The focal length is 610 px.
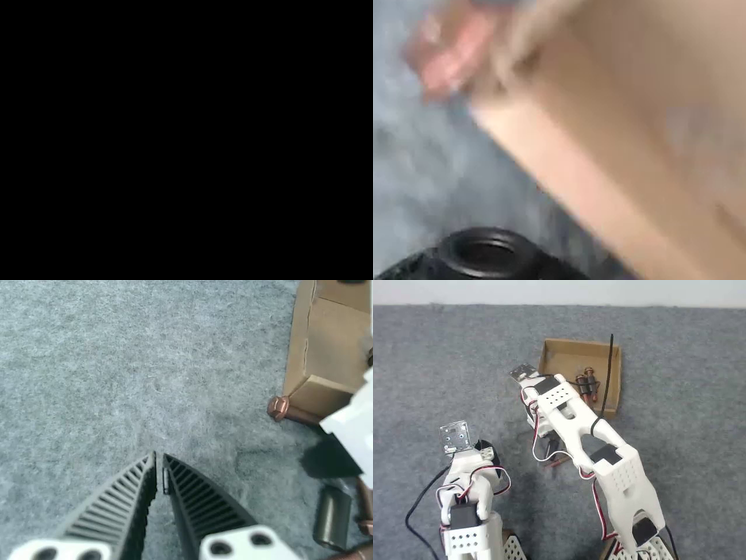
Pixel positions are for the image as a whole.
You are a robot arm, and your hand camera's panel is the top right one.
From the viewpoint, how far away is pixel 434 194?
118 mm

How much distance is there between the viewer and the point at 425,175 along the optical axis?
11.7 cm

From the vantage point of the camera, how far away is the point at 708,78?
0.114m

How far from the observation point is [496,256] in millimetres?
114

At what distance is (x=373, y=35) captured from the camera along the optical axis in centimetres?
10.8

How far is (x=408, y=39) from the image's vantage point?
0.355 feet

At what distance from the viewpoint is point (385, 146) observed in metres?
0.114

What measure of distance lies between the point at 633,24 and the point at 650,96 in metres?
0.014

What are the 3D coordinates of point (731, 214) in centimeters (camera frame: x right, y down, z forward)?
(3.4, 1.5, 12.2)

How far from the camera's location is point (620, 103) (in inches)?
4.51

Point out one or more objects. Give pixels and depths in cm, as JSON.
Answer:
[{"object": "cardboard box", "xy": [731, 118], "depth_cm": 11.7}]

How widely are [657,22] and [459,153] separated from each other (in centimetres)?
4.4

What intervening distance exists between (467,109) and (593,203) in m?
0.046

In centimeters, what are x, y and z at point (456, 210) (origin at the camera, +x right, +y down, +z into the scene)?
(-2.1, 1.4, 12.0)
